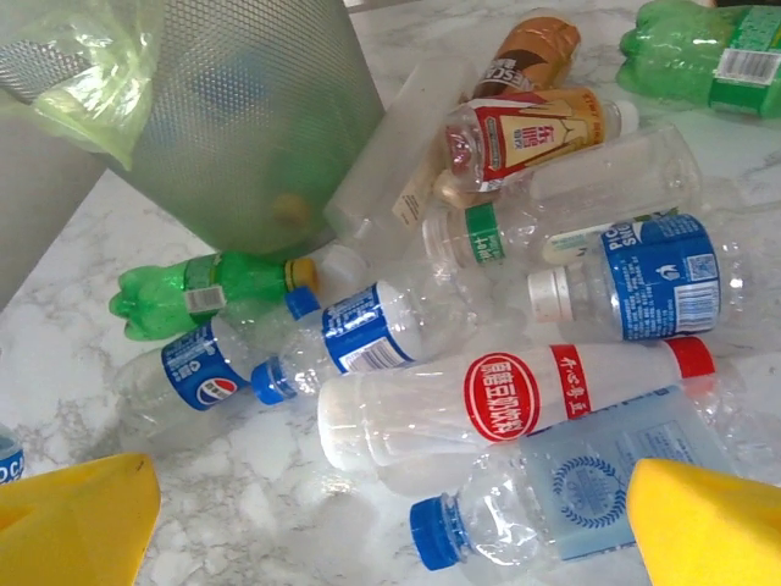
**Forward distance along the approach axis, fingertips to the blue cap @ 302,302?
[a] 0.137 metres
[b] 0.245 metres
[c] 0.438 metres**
[b] 0.245 metres

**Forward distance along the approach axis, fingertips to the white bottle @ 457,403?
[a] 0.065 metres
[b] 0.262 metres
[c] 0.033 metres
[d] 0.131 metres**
[d] 0.131 metres

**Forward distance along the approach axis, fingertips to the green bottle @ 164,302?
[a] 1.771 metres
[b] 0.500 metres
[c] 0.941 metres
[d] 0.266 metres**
[d] 0.266 metres

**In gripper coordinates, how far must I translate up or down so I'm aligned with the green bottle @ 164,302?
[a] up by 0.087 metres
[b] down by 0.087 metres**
[b] down by 0.087 metres

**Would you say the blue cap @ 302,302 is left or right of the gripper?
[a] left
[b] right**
[a] left

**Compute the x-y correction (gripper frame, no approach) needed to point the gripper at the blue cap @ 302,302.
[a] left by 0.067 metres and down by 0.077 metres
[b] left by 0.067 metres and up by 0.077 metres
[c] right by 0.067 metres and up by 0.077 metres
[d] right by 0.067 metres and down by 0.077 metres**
[a] left by 0.067 metres and down by 0.077 metres

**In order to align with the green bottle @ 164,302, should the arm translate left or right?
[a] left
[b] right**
[a] left

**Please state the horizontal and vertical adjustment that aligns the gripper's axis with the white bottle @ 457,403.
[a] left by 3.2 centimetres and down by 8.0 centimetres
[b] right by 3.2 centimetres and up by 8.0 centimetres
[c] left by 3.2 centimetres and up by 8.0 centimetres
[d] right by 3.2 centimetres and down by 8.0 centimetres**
[d] right by 3.2 centimetres and down by 8.0 centimetres

